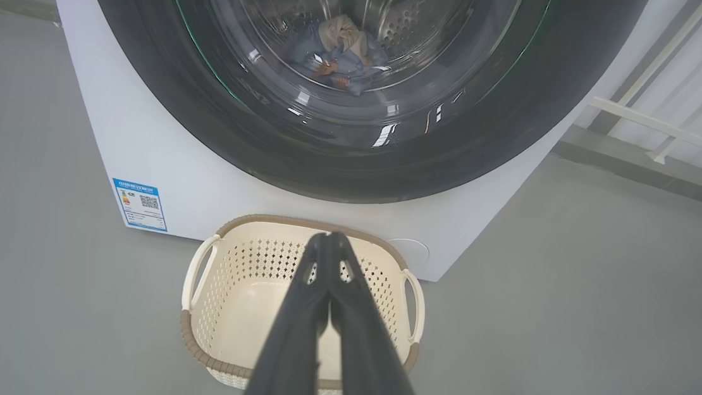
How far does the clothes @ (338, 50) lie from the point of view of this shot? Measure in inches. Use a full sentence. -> The camera sees the clothes @ (338, 50) at a depth of 16.2 inches.
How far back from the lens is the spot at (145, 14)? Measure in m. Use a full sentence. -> The spot at (145, 14) lies at roughly 0.255 metres from the camera.
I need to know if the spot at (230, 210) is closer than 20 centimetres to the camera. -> no
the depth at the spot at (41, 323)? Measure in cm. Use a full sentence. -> The z-distance from the camera to the spot at (41, 323) is 38.0 centimetres.
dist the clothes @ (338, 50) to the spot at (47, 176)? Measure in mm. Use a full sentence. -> The clothes @ (338, 50) and the spot at (47, 176) sit about 594 millimetres from each other.
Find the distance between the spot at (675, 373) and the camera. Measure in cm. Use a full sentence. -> In this image, the depth of the spot at (675, 373) is roughly 58.5 centimetres.
